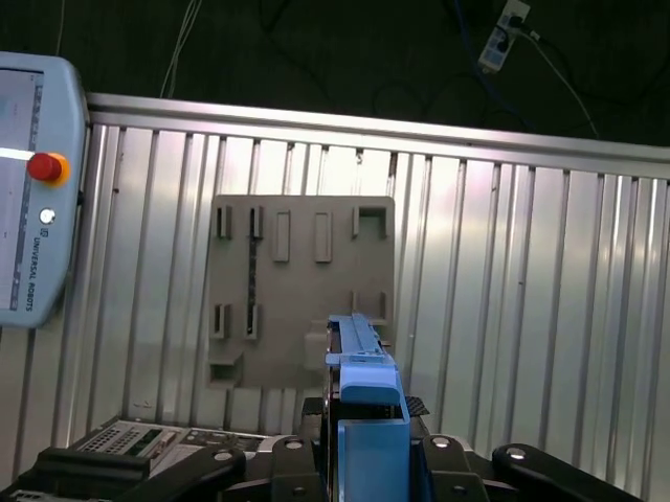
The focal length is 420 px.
**Question:** distance from camera to the disk @ x=366, y=392?
(A) 3.7 cm (B) 12.5 cm (C) 6.8 cm
**Answer:** (B) 12.5 cm

**Question:** Estimate depth: the teach pendant @ x=31, y=200.
(A) 11.3 cm (B) 87.2 cm (C) 22.3 cm (D) 44.1 cm
**Answer:** (D) 44.1 cm

**Question:** Is the point at x=406, y=113 out past 100 cm from the camera?
(A) No (B) Yes
**Answer:** (B) Yes

**Question:** How far into the scene is the point at x=54, y=154, counting from the camera?
(A) 63.5 cm (B) 21.2 cm (C) 30.5 cm (D) 44.0 cm
**Answer:** (D) 44.0 cm

**Question:** depth from camera for the grey fixture plate @ x=298, y=283
(A) 46.6 cm (B) 81.5 cm (C) 26.6 cm
**Answer:** (A) 46.6 cm

**Question:** How far off is the point at x=587, y=131 from whoever took this picture?
(A) 131.0 cm (B) 63.2 cm (C) 91.0 cm
**Answer:** (A) 131.0 cm

**Question:** Work out how far the point at x=108, y=345 is from the camera's viewpoint.
(A) 47.8 cm (B) 10.0 cm (C) 21.9 cm
**Answer:** (A) 47.8 cm

